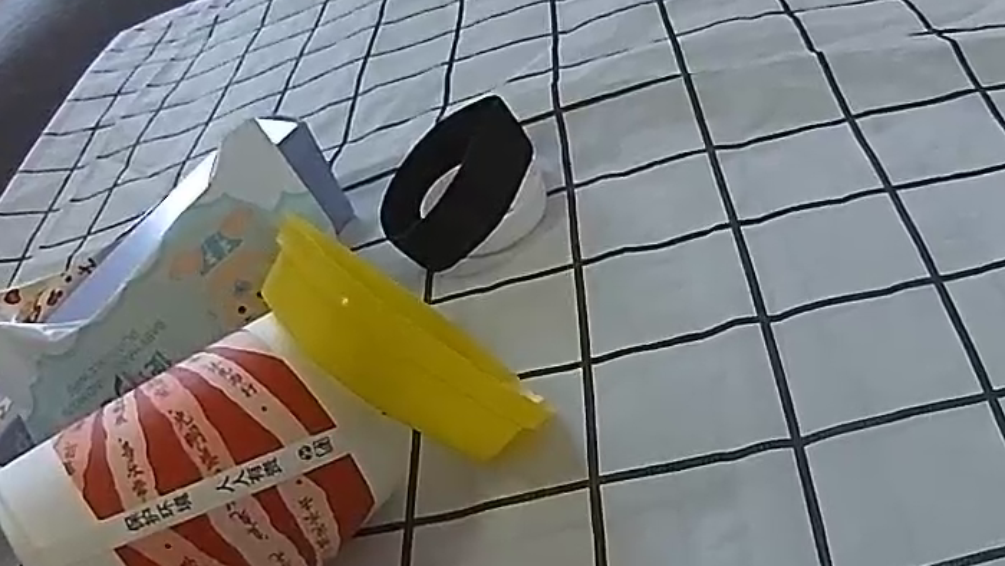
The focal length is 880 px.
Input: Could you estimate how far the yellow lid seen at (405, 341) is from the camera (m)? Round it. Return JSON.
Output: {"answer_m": 0.17}
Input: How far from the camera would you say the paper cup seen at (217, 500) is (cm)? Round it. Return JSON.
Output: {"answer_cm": 17}
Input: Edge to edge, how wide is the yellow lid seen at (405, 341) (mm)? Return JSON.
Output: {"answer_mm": 24}
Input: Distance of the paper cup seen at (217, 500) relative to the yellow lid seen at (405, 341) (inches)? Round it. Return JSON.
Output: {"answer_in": 2}
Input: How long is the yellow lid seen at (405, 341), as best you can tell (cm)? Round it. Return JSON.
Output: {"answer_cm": 7}
